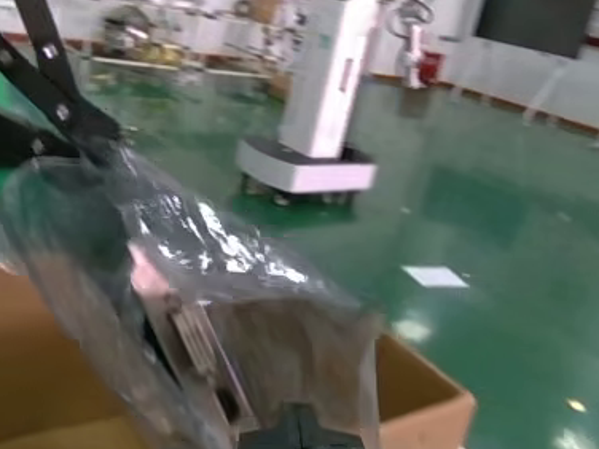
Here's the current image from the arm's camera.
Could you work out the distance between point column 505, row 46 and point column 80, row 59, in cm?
About 444.5 cm apart.
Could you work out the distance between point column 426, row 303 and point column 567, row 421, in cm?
About 69.3 cm apart.
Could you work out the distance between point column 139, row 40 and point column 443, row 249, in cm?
About 377.6 cm apart.
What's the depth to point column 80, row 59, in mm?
Maybe 5464 mm.
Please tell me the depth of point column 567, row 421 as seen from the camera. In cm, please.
About 201.0 cm.
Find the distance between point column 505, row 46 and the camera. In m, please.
Depth: 6.804 m.
